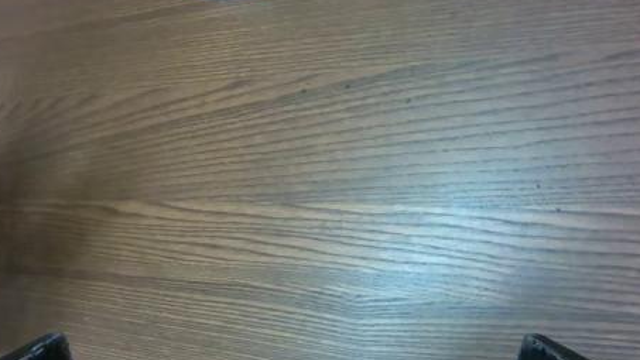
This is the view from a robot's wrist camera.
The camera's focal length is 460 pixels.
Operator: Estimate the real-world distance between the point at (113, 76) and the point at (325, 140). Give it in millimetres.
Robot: 260
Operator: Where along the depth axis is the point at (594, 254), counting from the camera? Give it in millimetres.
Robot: 327
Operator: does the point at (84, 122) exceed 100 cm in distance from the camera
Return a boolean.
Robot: False
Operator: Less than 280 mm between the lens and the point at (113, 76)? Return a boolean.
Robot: False
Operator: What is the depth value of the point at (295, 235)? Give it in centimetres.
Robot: 39.2
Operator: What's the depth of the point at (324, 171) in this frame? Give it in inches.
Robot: 15.6
